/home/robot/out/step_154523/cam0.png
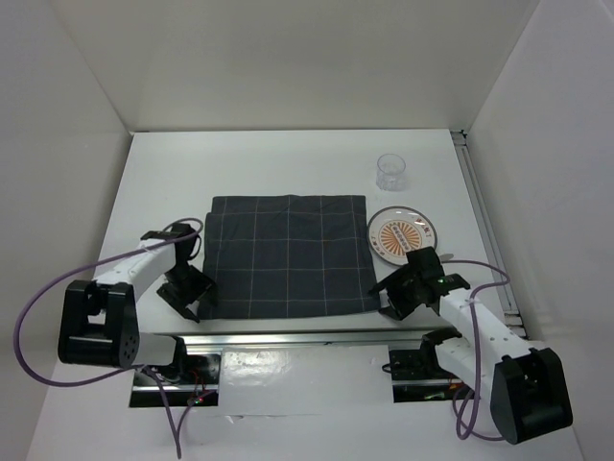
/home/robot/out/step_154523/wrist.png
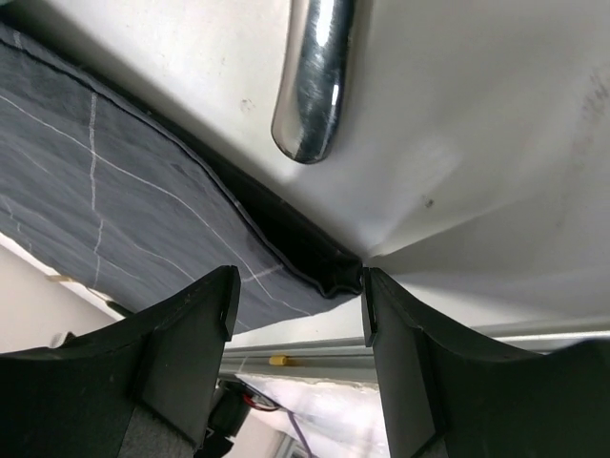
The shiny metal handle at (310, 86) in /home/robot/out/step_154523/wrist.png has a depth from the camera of 92 millimeters.
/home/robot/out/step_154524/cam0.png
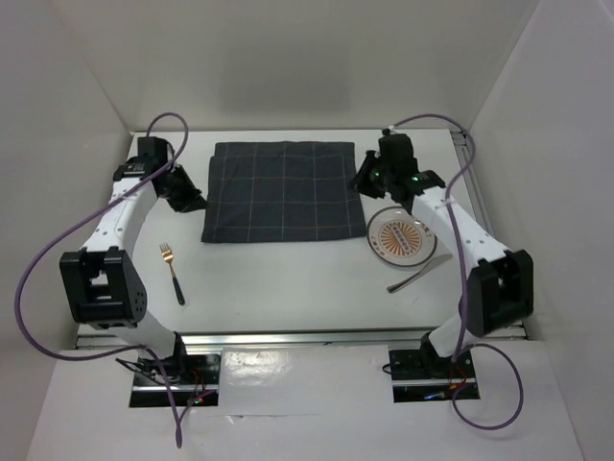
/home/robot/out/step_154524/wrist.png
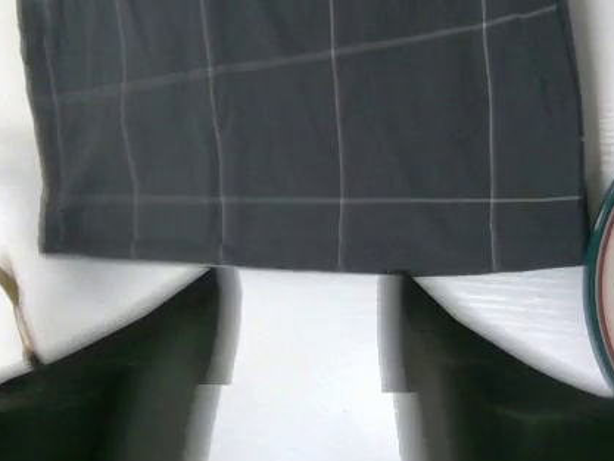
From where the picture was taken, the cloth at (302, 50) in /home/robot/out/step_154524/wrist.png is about 353 millimeters away.
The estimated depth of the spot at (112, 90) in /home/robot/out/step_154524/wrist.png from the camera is 465 millimeters.
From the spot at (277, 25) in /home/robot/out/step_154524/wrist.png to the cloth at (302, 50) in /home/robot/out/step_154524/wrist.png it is 25 millimeters.
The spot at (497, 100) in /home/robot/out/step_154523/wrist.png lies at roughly 77 millimeters from the camera.
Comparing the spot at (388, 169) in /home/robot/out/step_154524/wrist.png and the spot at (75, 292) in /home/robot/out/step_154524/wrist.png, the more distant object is the spot at (75, 292) in /home/robot/out/step_154524/wrist.png.
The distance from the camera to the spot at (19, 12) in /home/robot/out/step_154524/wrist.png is 532 millimeters.
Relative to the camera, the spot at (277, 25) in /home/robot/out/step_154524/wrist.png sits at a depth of 360 millimeters.
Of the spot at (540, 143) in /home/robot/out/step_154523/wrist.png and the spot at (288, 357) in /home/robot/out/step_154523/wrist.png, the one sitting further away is the spot at (288, 357) in /home/robot/out/step_154523/wrist.png.
